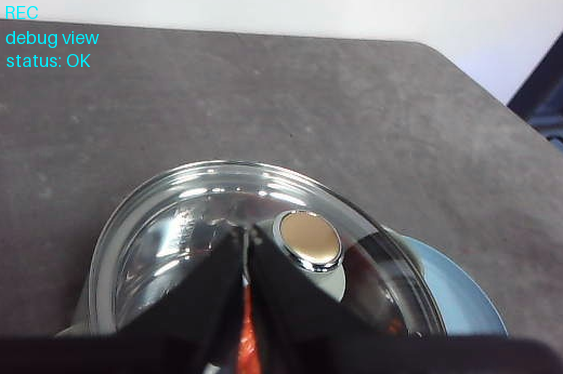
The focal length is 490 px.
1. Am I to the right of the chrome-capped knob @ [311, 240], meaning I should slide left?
No
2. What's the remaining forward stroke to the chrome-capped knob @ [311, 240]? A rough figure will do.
13 centimetres
